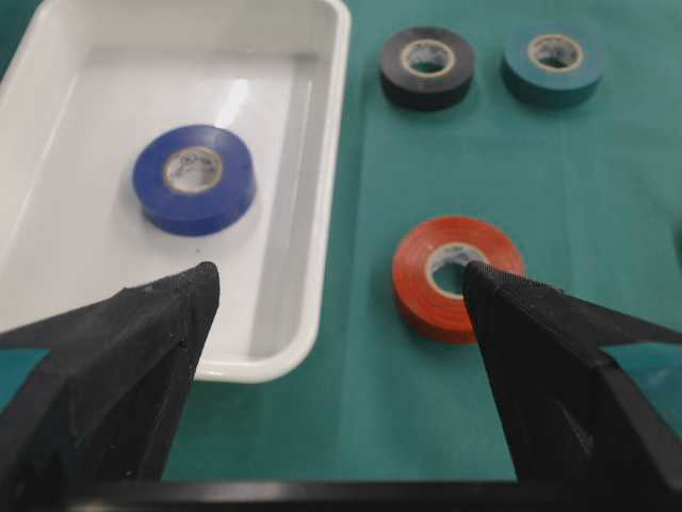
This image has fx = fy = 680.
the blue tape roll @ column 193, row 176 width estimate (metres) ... 0.070
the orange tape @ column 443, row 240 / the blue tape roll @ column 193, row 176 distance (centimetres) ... 16.5
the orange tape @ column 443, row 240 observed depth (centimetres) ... 39.2
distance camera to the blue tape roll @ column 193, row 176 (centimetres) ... 43.5
